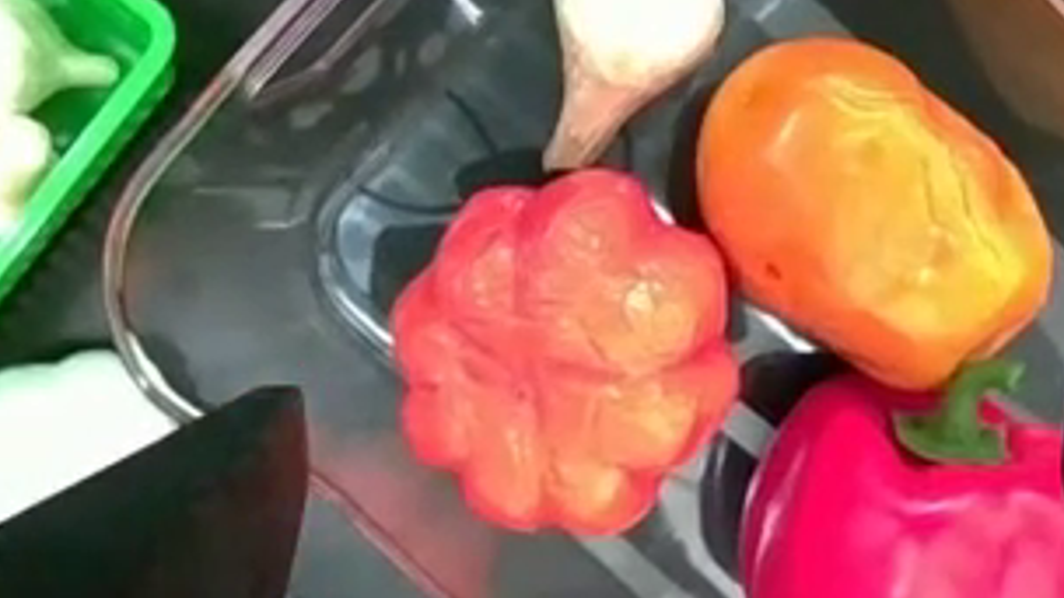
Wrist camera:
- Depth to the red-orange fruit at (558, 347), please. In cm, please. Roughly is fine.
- 24 centimetres
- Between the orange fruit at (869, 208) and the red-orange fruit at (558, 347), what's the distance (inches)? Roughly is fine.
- 3 inches
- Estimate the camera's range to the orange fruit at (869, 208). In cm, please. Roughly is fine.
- 24 centimetres
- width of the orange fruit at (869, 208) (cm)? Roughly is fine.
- 6 centimetres
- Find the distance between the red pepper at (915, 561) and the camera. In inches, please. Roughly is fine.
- 9 inches
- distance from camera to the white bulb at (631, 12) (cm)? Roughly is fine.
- 26 centimetres
